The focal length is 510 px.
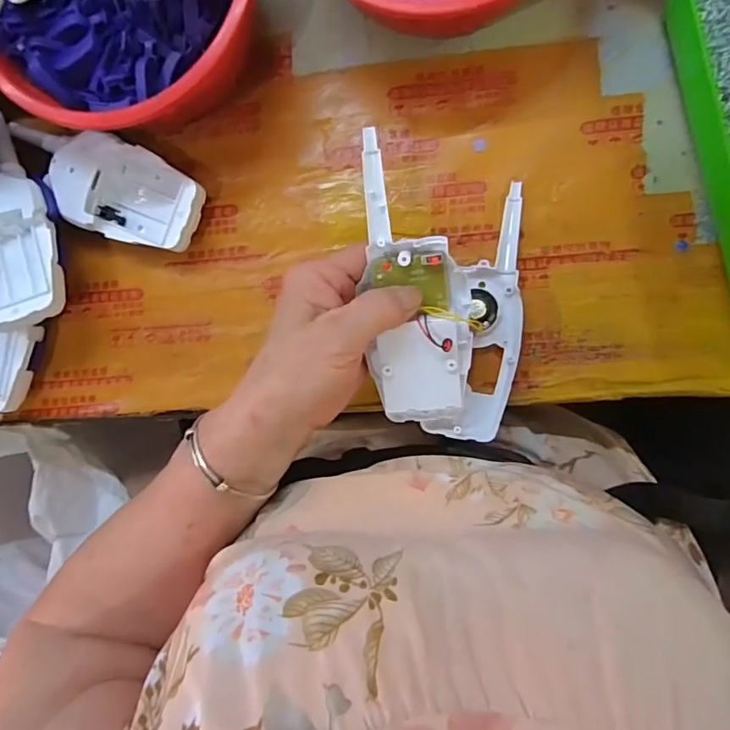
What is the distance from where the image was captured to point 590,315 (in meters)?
0.34

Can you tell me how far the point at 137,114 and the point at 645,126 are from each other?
1.034ft

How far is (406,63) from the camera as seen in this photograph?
344 millimetres

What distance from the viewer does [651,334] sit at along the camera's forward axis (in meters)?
0.33

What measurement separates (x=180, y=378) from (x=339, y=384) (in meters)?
0.16

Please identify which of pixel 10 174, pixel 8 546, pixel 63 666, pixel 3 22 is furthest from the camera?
pixel 8 546

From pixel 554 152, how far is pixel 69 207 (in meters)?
0.33

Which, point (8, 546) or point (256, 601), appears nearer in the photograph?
point (256, 601)

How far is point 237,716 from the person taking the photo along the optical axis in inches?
7.40

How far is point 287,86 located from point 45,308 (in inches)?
8.66

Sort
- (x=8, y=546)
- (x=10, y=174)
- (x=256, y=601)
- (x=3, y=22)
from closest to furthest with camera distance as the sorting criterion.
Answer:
1. (x=256, y=601)
2. (x=3, y=22)
3. (x=10, y=174)
4. (x=8, y=546)

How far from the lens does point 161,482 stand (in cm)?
30.3

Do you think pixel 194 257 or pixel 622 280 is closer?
pixel 622 280

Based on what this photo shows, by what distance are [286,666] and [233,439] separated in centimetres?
11.6

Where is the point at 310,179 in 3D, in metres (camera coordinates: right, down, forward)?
(-0.038, -0.129, 0.357)

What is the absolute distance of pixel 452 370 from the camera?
0.30 metres

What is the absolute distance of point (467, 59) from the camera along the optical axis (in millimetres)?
339

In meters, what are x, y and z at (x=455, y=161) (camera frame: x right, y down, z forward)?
(0.060, -0.136, 0.343)

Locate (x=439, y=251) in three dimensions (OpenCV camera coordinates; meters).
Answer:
(0.041, -0.063, 0.285)

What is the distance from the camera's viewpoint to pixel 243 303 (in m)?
0.37

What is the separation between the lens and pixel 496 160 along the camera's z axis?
33.8cm

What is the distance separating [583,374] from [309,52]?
0.943 feet
